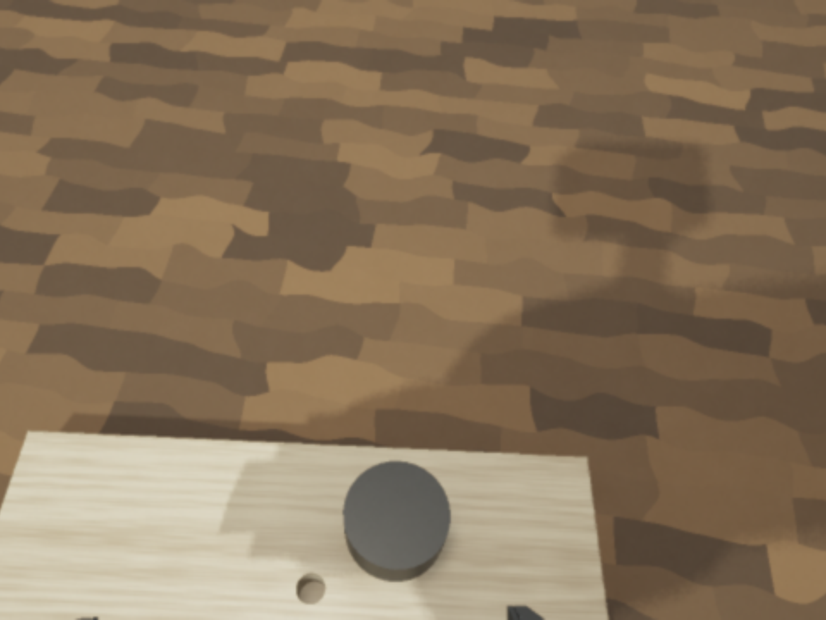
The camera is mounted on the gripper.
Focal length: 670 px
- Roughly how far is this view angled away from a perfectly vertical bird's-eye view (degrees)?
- ~33 deg
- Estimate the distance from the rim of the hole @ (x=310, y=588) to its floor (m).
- ~0.010 m
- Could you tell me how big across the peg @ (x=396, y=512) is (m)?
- ~0.025 m
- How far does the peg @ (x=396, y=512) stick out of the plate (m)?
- ~0.014 m
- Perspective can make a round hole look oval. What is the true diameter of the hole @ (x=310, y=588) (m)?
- ~0.007 m
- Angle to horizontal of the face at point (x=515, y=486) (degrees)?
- ~0 deg
